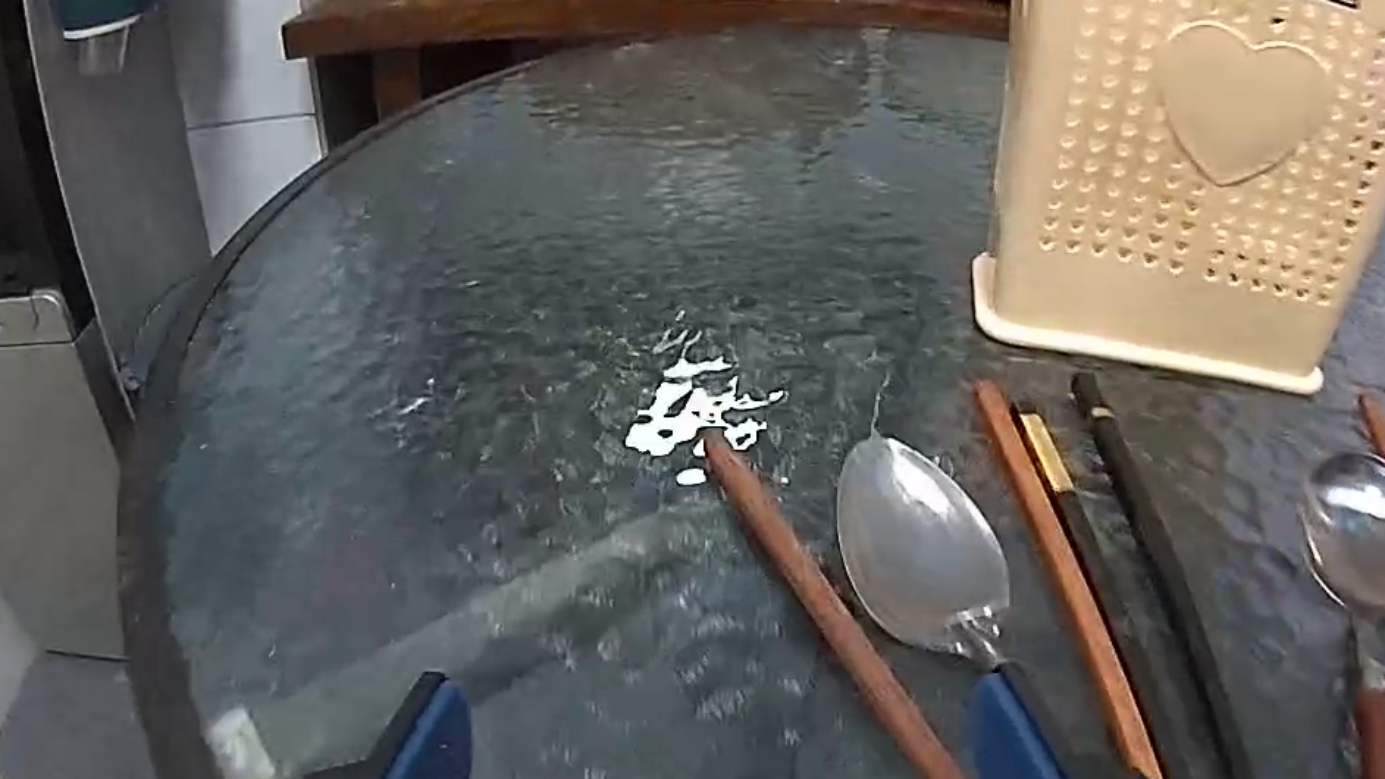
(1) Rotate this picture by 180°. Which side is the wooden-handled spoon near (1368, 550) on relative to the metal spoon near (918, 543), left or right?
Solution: left
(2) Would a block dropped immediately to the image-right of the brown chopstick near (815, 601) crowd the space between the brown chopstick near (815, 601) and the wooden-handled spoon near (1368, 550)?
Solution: yes
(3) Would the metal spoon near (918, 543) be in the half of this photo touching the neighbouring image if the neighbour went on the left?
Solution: no
